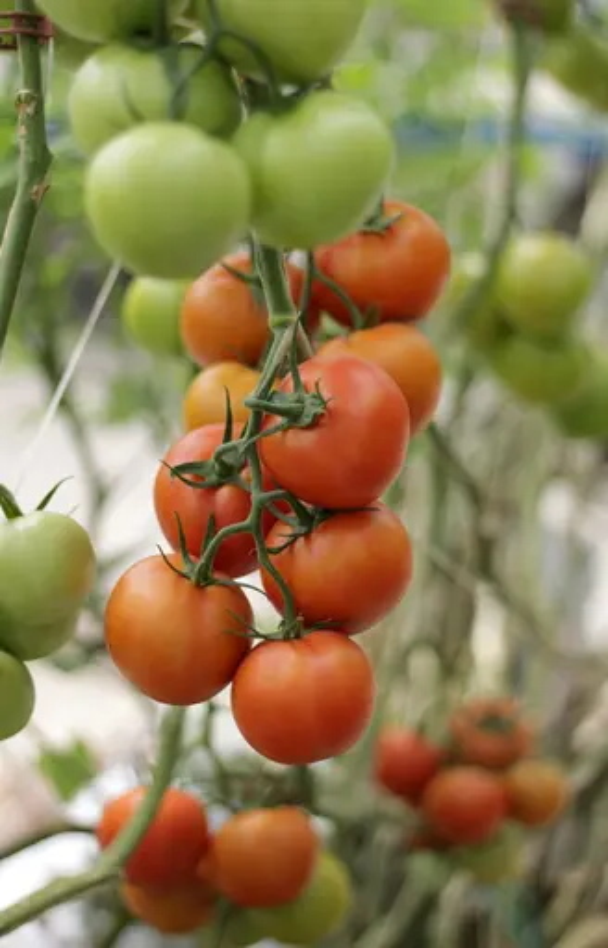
longest extent of the green tomato seen at x=149, y=93:
6.3 centimeters.
camera-nearest of the dark red tomato seen at x=342, y=436 and the tomato cluster seen at x=473, y=785:
The dark red tomato.
width of the dark red tomato seen at x=342, y=436:
6.3 centimeters.
